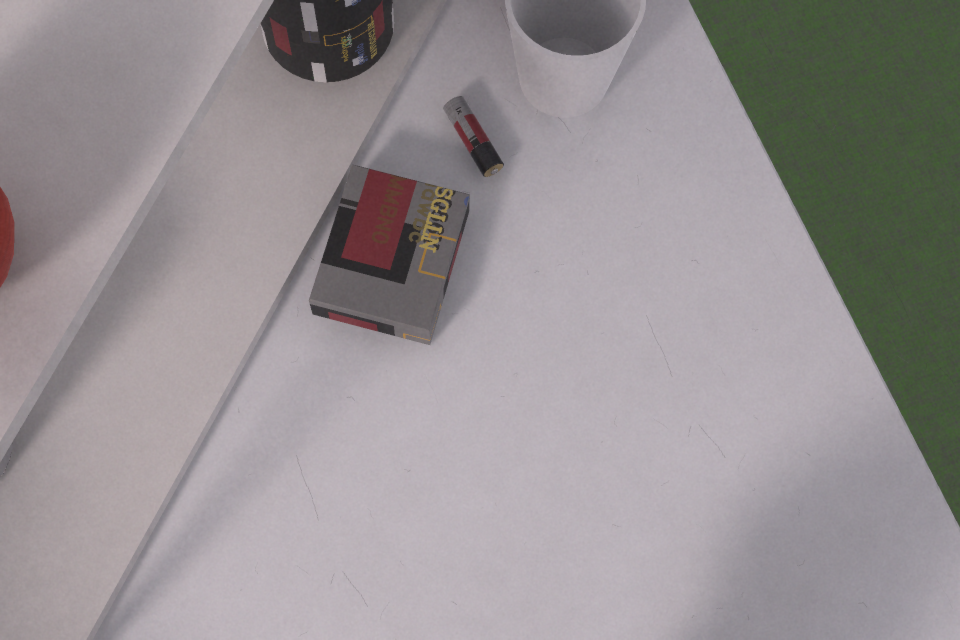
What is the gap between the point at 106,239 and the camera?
644 millimetres

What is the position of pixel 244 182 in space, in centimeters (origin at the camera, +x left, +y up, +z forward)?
(13.8, 8.1, 93.9)

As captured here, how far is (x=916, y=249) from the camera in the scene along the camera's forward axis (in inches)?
69.84

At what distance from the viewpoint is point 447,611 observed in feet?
2.871

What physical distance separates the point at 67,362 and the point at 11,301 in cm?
27.4

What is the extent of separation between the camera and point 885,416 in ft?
2.995

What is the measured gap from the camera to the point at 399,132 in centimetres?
96.3

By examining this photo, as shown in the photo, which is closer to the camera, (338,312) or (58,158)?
(58,158)

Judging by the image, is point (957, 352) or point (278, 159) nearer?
point (278, 159)

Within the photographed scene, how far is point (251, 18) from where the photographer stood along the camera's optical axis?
67.5cm

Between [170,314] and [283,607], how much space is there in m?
0.179

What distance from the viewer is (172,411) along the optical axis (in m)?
0.895

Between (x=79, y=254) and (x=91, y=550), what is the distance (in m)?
0.279

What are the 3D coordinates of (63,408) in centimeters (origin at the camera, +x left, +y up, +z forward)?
(23.3, -4.9, 89.5)

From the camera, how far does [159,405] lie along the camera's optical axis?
0.896 metres

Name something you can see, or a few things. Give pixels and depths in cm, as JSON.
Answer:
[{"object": "box", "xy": [390, 254], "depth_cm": 91.0}]

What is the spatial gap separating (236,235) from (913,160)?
1.090m

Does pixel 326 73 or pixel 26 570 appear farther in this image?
pixel 326 73
